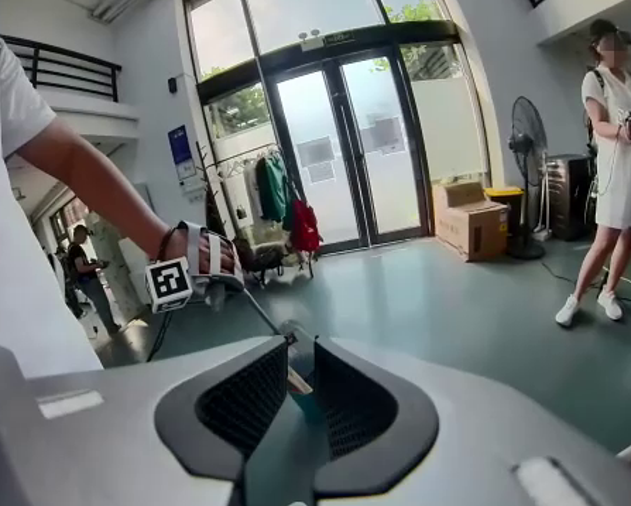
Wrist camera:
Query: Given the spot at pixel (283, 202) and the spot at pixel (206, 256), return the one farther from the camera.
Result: spot at pixel (283, 202)
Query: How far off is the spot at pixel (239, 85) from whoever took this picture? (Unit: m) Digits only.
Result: 2.08
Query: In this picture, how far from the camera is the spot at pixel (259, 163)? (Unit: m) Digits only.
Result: 2.00
